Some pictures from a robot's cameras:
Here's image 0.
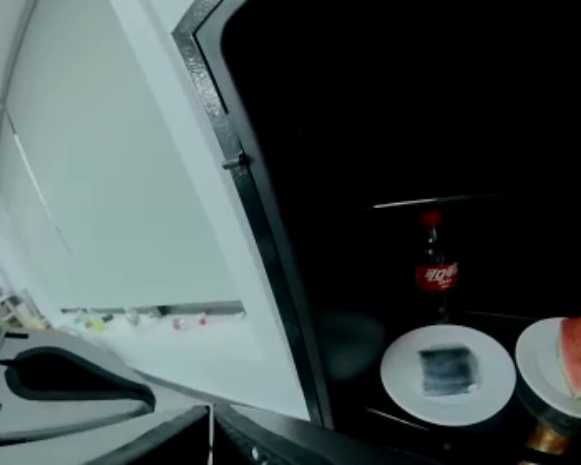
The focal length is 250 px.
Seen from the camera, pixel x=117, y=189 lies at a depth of 97.3 centimetres.
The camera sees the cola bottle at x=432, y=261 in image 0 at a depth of 29.0 centimetres.
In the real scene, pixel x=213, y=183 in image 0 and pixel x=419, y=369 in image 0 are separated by 53.2 centimetres, point to point.
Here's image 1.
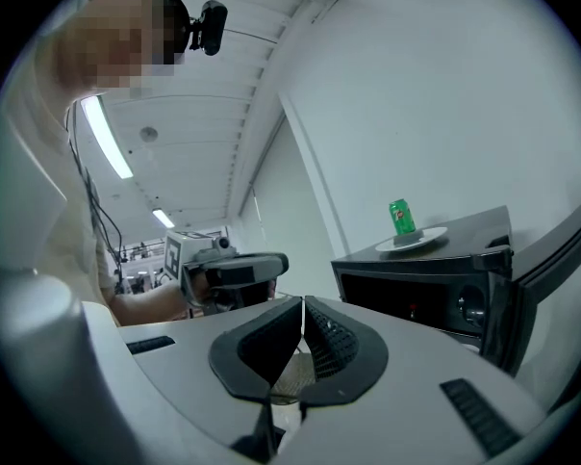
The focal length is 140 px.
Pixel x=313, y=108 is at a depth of 76.3 centimetres.
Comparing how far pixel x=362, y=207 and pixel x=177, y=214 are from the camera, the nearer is pixel x=362, y=207.
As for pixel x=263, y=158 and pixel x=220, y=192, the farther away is pixel x=220, y=192.
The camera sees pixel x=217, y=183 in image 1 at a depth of 272.7 centimetres.
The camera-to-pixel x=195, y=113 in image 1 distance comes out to 124.4 centimetres.
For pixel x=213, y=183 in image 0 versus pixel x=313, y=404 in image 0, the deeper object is pixel x=213, y=183 in image 0.
